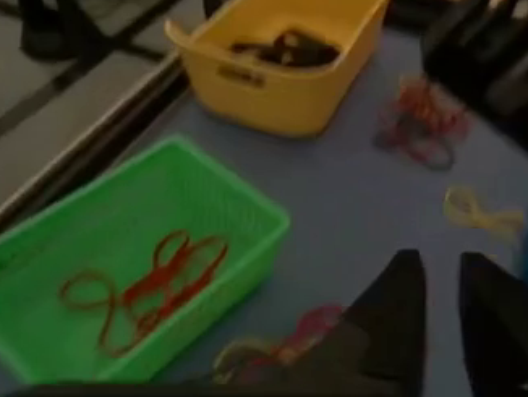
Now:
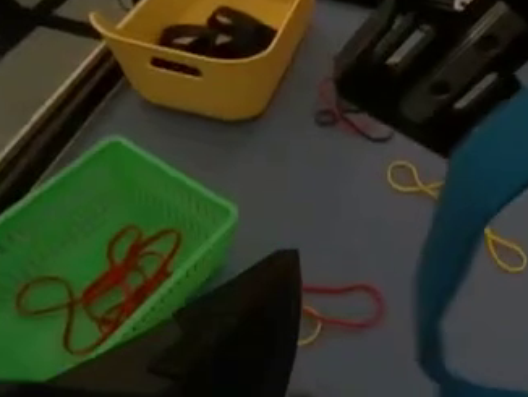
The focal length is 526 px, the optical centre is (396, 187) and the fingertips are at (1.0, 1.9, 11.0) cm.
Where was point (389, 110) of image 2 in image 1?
[474, 102]
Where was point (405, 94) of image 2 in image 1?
[492, 86]
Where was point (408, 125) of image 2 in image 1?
[496, 117]
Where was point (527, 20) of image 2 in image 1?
out of view
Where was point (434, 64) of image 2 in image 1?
[527, 51]
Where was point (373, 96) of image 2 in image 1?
[458, 84]
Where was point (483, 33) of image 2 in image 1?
out of view
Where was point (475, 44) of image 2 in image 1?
out of view
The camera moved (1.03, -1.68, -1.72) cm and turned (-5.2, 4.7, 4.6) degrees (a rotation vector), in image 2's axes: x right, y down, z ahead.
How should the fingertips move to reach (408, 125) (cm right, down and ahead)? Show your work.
Match in image 1: (496, 117)
Lens distortion: small
Without the rotation = (496, 117) rotated by (5.2, -4.7, -4.6) degrees = (445, 63)
Shift in y = 63 − 125 = -62 px
Pixels from centre = 63 − 187 = -124 px
Depth = (focal length × move down − pixels from centre × move ahead) ÷ shift = (526 × (-1.68) − (-124) × (-1.72)) ÷ (-62) = (-883.68 − 213.28) ÷ (-62) = -1096.96 ÷ (-62) = 17.7 cm
Right of the camera = (x − centre x) × depth ÷ focal length = (408 − 396) × 17.7 ÷ 526 = 0.4 cm
Down from the camera = (y − centre y) × depth ÷ focal length = (125 − 187) × 17.7 ÷ 526 = -2.1 cm
Offset = (right, down, depth) − fingertips = (0.4, -2.1, 17.7) − (1.0, 1.9, 11.0) = (-0.6, -4.0, 6.7) cm
Is that point where the fingertips would close? no
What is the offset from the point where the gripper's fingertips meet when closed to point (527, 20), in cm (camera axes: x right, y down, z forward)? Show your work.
Match in image 1: out of view, so can't triangulate
Estimated depth ≈ 12.9 cm
Right of the camera = (x − centre x) × depth ÷ focal length = (527 − 396) × 12.9 ÷ 526 = 3.2 cm
Down from the camera = (y − centre y) × depth ÷ focal length = (20 − 187) × 12.9 ÷ 526 = -4.1 cm
Offset = (right, down, depth) − fingertips = (3.2, -4.1, 12.9) − (1.0, 1.9, 11.0) = (2.2, -6.0, 1.9) cm
Is that point where the fingertips would close? no
